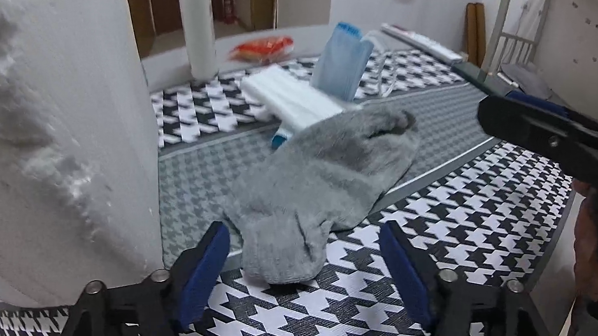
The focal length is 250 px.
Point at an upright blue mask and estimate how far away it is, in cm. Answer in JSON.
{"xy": [341, 63], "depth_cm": 20.7}
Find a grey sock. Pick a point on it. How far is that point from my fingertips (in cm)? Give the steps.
Where the fingertips would meet: pixel (303, 223), depth: about 13.1 cm
Grey sock: pixel (318, 179), depth: about 17.6 cm
Ahead = object depth - fingertip depth = 17.6 - 13.1 = 4.5 cm
Right of the fingertips: about 1.1 cm
Down from the fingertips: about -1.9 cm
Total distance = sqrt(ahead^2 + right^2 + down^2) = sqrt(4.5^2 + 1.1^2 + (-1.9)^2) = 5.0 cm
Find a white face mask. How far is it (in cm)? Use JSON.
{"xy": [289, 96], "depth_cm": 19.7}
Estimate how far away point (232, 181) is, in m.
0.177
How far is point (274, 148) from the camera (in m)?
0.205
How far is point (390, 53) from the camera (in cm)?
38.6
